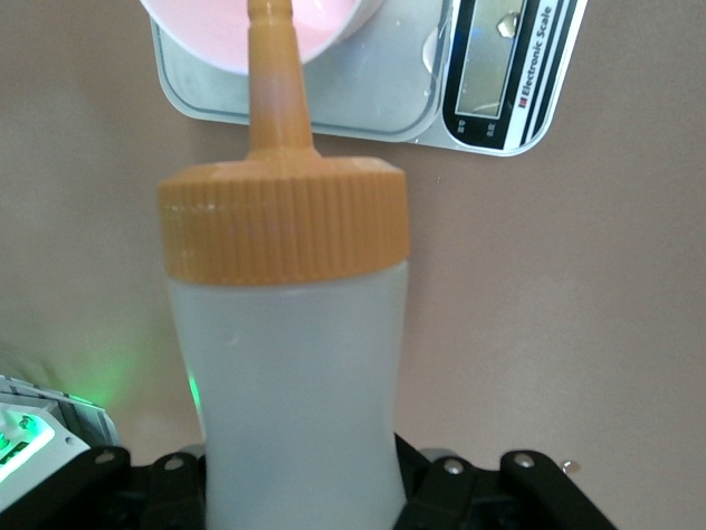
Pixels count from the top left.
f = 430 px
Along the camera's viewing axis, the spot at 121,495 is 0.100 m out.
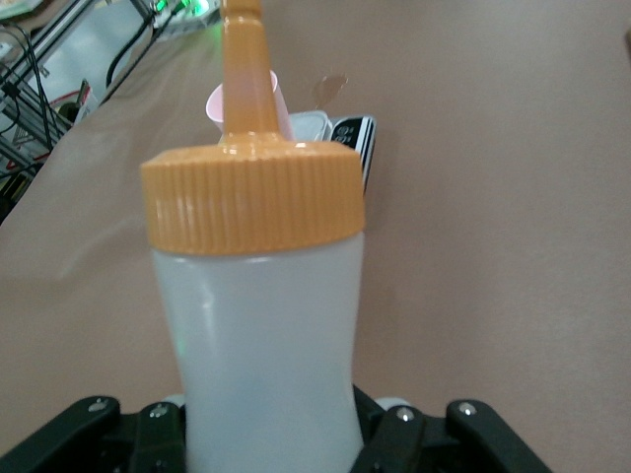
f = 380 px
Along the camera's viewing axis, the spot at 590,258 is 0.298 m out.
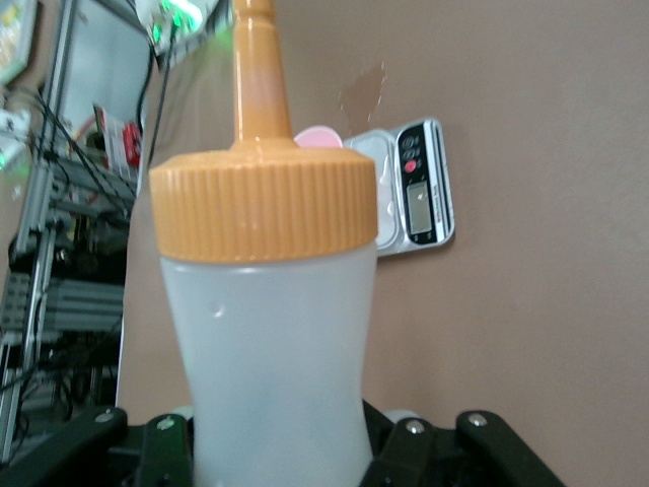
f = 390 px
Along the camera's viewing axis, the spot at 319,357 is 0.085 m out.
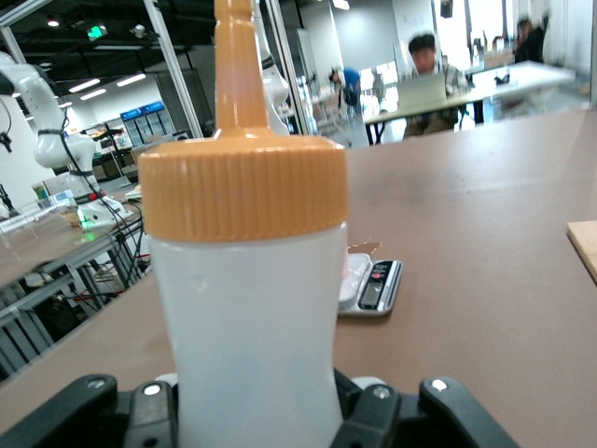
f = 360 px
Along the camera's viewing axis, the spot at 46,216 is 2.027 m out.
